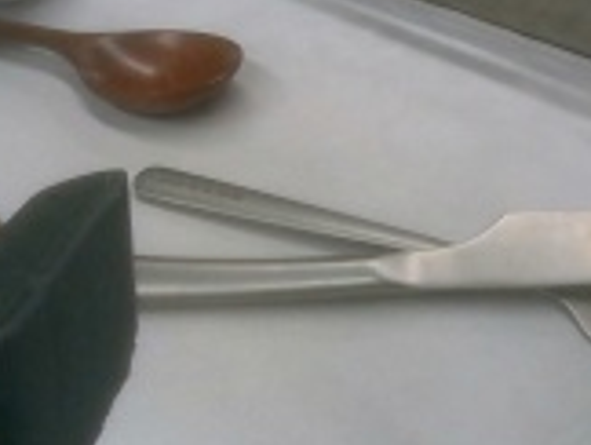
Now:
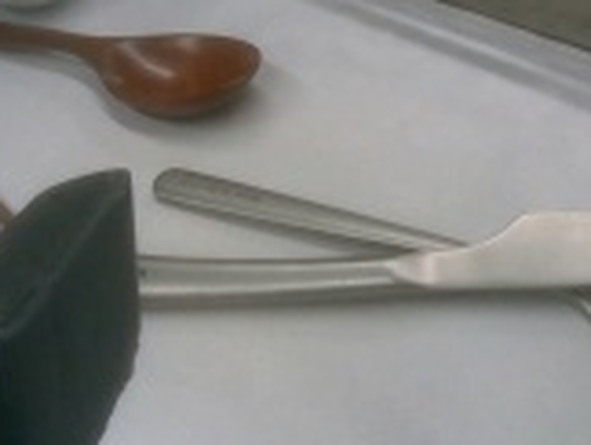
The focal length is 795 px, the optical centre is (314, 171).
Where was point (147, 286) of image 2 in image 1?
[139, 286]
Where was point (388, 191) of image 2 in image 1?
[371, 190]
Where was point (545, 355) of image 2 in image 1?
[527, 354]
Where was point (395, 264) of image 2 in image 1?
[379, 264]
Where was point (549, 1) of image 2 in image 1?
[530, 1]
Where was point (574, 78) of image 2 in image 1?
[555, 77]
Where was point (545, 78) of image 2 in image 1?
[526, 77]
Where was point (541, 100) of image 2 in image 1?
[522, 99]
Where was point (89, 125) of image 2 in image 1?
[68, 122]
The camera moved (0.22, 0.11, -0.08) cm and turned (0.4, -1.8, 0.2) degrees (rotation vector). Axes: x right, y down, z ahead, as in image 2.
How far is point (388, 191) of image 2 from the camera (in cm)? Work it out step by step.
Same point in image 1: (371, 190)
Lens distortion: small
With the camera's turn undone = (371, 190) rotated by (-0.4, 1.8, -0.2) degrees = (396, 195)
Disparity in x = 396 - 388 = 8 px, too small to triangulate
Depth: about 23.6 cm
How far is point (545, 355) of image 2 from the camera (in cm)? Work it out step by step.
Same point in image 1: (527, 354)
Lens distortion: small
With the camera's turn undone = (527, 354) rotated by (-0.4, 1.8, -0.2) degrees = (555, 361)
Disparity in x = 555 - 545 = 10 px
Pixels from centre = 555 - 314 = 241 px
Depth = (focal length * move right - pixels from centre * move ahead) / disparity = (795 * 0.22 - 241 * (-0.08)) / 10 = (174.9 - (-19.28)) / 10 = 194.18 / 10 = 19.4 cm
